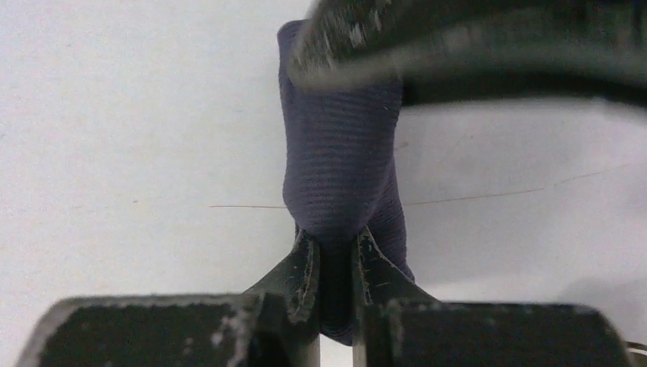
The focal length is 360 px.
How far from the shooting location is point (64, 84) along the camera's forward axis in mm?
135

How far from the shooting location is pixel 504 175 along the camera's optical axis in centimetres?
20.5

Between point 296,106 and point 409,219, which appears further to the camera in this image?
point 409,219

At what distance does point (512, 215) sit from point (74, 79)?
0.740 ft

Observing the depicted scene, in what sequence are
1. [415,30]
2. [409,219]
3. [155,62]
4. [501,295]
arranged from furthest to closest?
[501,295] > [409,219] > [155,62] > [415,30]

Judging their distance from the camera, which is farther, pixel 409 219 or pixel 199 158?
pixel 409 219

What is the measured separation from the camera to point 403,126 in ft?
0.59

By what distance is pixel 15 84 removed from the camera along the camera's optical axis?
0.428 ft

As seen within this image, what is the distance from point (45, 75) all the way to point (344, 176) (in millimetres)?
112

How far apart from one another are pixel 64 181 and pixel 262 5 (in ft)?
0.34

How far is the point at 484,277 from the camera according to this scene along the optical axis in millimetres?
214

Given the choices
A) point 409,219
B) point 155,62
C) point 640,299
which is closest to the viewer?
point 155,62

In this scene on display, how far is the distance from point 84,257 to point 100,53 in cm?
7.9

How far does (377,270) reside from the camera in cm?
9.4

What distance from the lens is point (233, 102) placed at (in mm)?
153

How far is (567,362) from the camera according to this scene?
0.097 feet

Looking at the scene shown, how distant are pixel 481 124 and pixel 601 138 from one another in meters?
0.10

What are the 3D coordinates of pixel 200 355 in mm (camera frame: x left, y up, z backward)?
(11, -15, -32)

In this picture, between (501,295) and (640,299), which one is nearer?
(501,295)

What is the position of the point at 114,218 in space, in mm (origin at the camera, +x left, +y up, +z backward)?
(83, -14, -147)

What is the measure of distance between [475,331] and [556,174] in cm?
22.7

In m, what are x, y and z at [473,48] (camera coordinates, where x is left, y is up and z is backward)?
(-0.029, 0.026, -0.069)

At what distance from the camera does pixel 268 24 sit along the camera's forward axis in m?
0.15
